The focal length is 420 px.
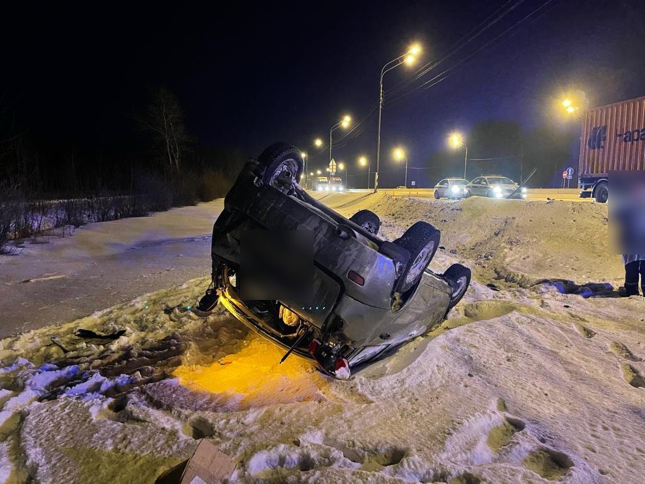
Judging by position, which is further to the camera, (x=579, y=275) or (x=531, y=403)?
(x=579, y=275)

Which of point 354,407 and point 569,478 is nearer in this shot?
point 569,478

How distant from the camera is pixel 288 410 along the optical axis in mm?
2979

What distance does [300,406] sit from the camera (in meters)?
3.04

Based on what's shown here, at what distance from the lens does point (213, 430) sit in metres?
2.71

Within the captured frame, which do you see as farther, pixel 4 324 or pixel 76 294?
pixel 76 294

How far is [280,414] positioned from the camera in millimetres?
2916

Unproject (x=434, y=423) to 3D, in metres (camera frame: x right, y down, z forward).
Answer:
(0.76, 1.24, 2.85)

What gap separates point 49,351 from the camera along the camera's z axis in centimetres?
397

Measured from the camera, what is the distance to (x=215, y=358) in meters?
4.00

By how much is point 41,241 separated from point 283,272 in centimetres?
902

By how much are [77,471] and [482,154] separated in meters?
69.8

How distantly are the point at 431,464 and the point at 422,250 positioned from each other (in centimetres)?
148

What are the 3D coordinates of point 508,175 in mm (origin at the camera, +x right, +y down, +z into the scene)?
(26823, -9576, 60156)

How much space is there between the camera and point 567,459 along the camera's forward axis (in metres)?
2.45

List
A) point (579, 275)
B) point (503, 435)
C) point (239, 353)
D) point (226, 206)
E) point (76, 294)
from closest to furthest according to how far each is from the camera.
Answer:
point (503, 435), point (226, 206), point (239, 353), point (76, 294), point (579, 275)

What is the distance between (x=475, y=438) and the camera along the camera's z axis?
2682 mm

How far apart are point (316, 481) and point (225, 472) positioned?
490 millimetres

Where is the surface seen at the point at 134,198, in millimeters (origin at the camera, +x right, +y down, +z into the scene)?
(-8326, -1911, 18484)

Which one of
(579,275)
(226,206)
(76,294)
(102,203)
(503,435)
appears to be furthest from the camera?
(102,203)

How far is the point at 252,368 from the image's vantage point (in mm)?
3760

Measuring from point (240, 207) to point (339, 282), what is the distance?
93 cm

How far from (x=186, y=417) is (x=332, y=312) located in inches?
48.2
